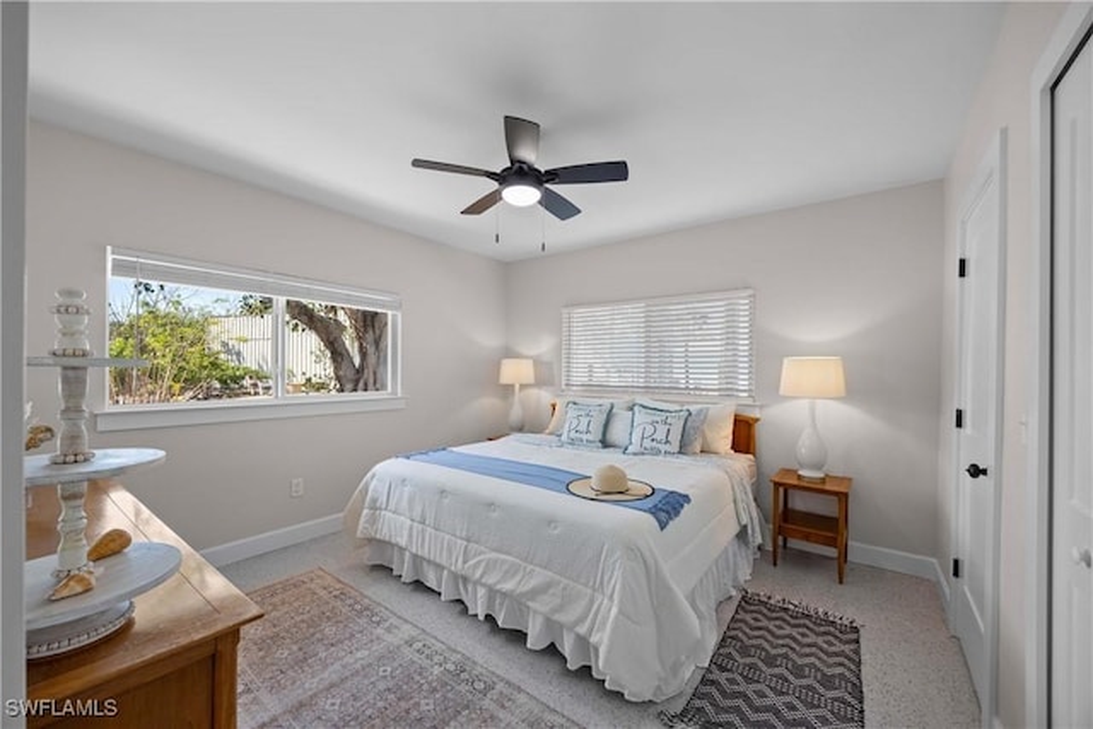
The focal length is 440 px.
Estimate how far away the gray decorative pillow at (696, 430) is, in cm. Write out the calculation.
Edges: (699, 405), (689, 455)
Actual size ≈ 37.9 cm
Size in pixels = √((699 - 689)² + (455 - 405)²) = 51 px
Distance = focal length · actual size / size in pixels = 440 · 37.9 / 51 = 327.0 cm
